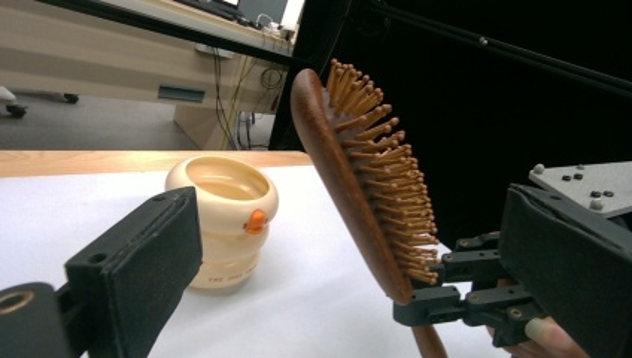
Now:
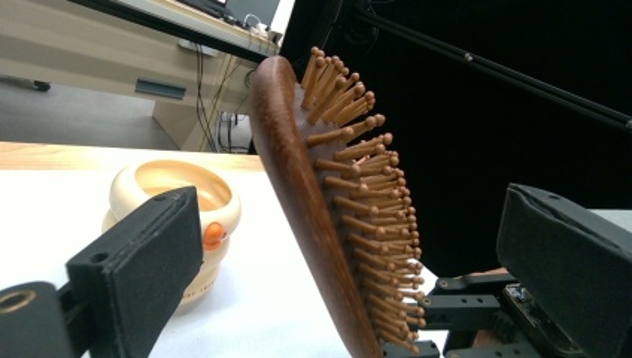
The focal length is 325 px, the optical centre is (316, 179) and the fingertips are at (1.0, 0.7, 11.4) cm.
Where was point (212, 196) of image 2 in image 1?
[249, 188]
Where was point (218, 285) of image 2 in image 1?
[261, 267]
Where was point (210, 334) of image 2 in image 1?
[259, 309]
